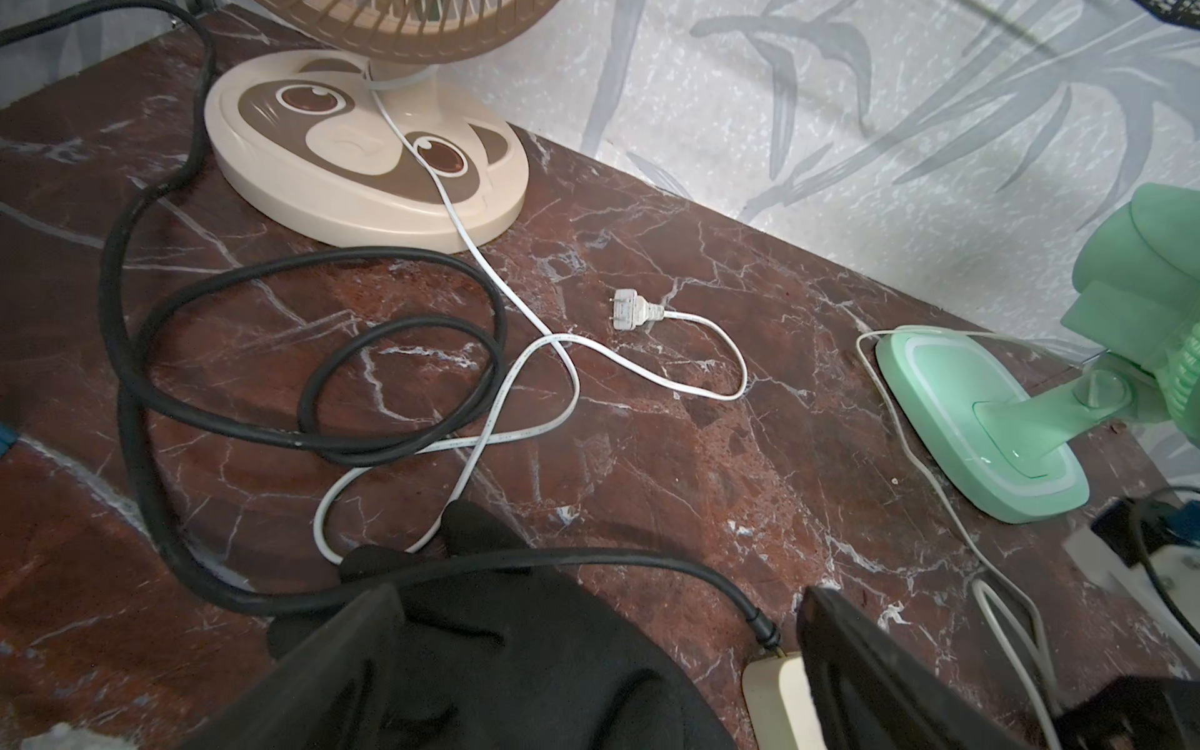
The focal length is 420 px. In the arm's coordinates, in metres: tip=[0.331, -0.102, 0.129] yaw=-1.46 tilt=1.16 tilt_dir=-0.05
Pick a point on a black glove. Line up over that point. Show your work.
Black glove: at (507, 648)
Where the gripper would land: (510, 662)
Offset right in the picture ≈ -0.003 m
Offset up in the picture ≈ 0.004 m
Picture right, in the arm's axes = (cos(yaw), sin(yaw)) = (cos(-1.46), sin(-1.46)) = (0.111, -0.994)
Picture up, in the arm's axes = (-sin(yaw), cos(yaw)) = (0.994, 0.111)
Move = offset right * picture right + offset up * picture up = -0.003 * (0.111, -0.994) + 0.004 * (0.994, 0.111) = (0.004, 0.003) m
Goal = tip + move = (0.331, -0.102) + (0.004, 0.003) = (0.335, -0.099) m
Length of the move = sqrt(0.004^2 + 0.003^2) = 0.005 m
Lined up to begin with (within 0.02 m)? 0.005 < 0.02, so yes
